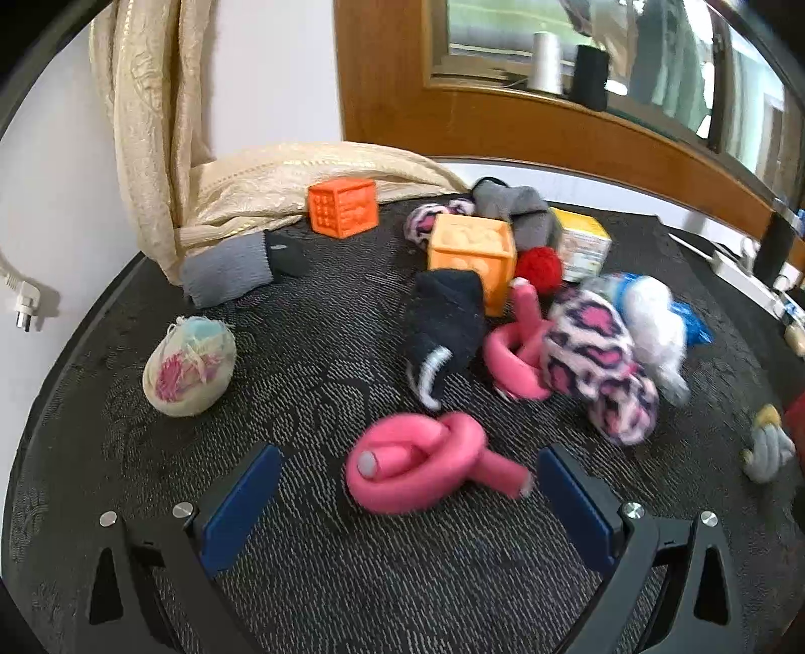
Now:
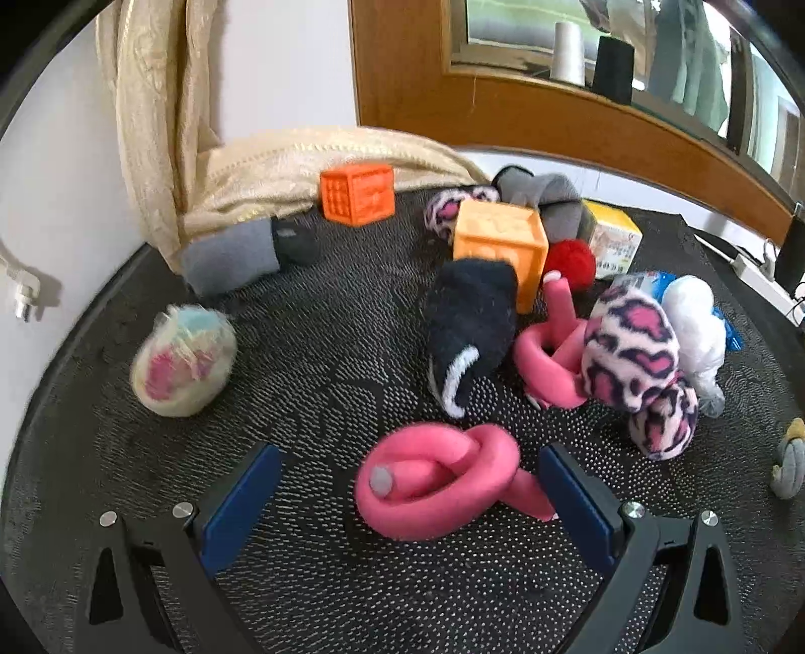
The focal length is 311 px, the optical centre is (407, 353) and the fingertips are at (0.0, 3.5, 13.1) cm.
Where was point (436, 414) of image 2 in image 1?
[415, 407]
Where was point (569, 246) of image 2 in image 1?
[537, 254]
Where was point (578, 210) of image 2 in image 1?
[547, 219]
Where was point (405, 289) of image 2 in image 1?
[388, 297]
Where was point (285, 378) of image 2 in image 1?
[281, 379]
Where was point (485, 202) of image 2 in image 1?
[460, 215]
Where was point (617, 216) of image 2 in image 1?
[586, 222]
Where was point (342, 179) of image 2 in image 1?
[328, 194]
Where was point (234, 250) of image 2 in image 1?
[230, 262]
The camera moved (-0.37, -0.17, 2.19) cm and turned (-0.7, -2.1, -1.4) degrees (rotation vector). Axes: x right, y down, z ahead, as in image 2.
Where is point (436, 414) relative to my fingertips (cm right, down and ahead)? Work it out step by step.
Match in image 1: (415, 407)
Lens distortion: small
With the camera's turn undone = (415, 407) rotated by (0.7, 2.1, 1.4) degrees = (425, 403)
Parallax in x = 425 - 436 = -11 px
Pixels from centre = 425 - 407 = 18 px
Depth = (focal length * move right - pixels from centre * move ahead) / parallax = (311 * (-0.37) - 18 * 2.19) / (-11) = (-115.07 - 39.42) / (-11) = -154.49 / (-11) = 14.0 cm
Right of the camera = (x - centre x) * depth / focal length = (436 - 407) * 14.0 / 311 = 1.3 cm
Down from the camera = (y - centre y) * depth / focal length = (414 - 353) * 14.0 / 311 = 2.7 cm
Offset = (right, down, depth) - fingertips = (1.3, 2.7, 14.0) - (0.0, 3.5, 13.1) = (1.3, -0.8, 0.9) cm
Between the fingers? maybe
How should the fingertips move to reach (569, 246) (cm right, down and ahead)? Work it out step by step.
Match in image 1: (537, 254)
Lens distortion: too large to triangulate
Depth by eye ~ 18.3 cm
Right of the camera ~ 11.2 cm
Down from the camera ~ -7.3 cm
Offset = (right, down, depth) - fingertips = (11.2, -7.3, 18.3) - (0.0, 3.5, 13.1) = (11.2, -10.8, 5.2) cm
Between the fingers? no
